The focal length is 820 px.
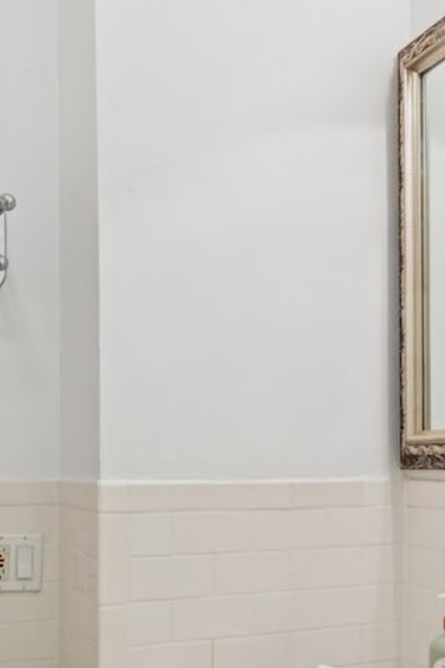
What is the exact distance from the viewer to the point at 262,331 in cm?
148

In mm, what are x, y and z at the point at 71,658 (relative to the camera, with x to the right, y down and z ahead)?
(-283, 605, 1465)

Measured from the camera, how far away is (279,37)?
158cm

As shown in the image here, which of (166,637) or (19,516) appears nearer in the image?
(166,637)

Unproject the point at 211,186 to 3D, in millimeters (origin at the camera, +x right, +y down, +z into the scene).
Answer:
(-18, -252, 1484)

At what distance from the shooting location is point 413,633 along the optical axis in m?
1.48

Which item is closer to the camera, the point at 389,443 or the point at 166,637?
the point at 166,637

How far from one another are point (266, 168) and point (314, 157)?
104mm

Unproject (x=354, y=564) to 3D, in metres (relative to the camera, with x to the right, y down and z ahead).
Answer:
(0.25, 0.43, 1.49)

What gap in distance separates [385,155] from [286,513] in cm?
72

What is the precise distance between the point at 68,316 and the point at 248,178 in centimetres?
43

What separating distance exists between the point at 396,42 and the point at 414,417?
28.8 inches

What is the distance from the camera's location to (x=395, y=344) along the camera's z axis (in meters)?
1.60

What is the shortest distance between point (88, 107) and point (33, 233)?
0.30 metres

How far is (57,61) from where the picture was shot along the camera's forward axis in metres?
1.75

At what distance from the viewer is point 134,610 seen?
1318mm

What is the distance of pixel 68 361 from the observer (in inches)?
62.4

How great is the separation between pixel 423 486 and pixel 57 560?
28.7 inches

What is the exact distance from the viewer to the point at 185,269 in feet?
4.73

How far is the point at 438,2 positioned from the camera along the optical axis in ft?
5.27

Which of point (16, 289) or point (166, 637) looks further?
point (16, 289)
